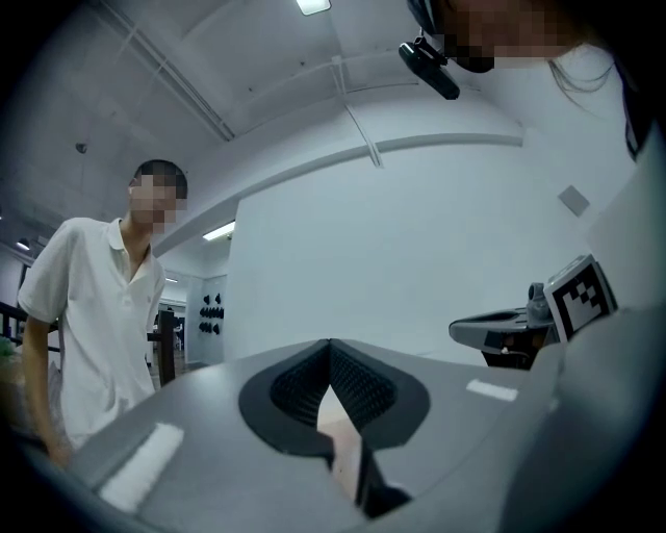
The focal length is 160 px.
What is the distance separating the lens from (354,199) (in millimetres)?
783

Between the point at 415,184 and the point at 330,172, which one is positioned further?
the point at 330,172

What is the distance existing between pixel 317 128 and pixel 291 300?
4.501 feet

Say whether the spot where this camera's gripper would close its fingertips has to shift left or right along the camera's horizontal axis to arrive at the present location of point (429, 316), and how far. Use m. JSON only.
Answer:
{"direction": "right", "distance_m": 0.375}

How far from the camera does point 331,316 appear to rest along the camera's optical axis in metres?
0.648

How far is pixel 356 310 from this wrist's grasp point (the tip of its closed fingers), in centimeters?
54.4

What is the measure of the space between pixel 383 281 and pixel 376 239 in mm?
191

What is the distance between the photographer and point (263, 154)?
47.55 inches

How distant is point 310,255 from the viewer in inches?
30.11

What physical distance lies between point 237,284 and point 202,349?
15.828 ft

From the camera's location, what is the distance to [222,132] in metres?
1.472

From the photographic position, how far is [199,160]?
1.882 m

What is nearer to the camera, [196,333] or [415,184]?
[415,184]

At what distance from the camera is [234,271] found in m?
0.903

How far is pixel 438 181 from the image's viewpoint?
2.185 feet

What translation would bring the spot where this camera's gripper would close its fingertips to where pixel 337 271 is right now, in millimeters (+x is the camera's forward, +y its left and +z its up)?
(589, -27, 14)

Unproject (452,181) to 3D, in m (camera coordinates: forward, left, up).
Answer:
(0.642, -0.638, 0.422)

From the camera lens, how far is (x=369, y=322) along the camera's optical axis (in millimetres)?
595

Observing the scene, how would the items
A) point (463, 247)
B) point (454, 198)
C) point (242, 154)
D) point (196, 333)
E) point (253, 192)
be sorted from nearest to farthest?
1. point (463, 247)
2. point (454, 198)
3. point (253, 192)
4. point (242, 154)
5. point (196, 333)

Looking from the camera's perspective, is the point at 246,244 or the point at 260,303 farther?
the point at 246,244

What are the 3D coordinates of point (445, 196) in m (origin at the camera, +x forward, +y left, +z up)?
(0.634, -0.570, 0.326)

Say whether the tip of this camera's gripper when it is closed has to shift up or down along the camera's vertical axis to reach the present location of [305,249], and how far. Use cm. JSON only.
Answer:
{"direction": "up", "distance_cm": 12.0}

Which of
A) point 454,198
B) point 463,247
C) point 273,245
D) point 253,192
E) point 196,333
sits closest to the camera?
point 463,247

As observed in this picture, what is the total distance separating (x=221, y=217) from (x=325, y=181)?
1.077 m

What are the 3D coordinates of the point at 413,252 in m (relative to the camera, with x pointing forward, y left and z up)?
(0.617, -0.355, 0.042)

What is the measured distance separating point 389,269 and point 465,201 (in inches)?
20.72

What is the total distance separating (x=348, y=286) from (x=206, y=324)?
503.4 centimetres
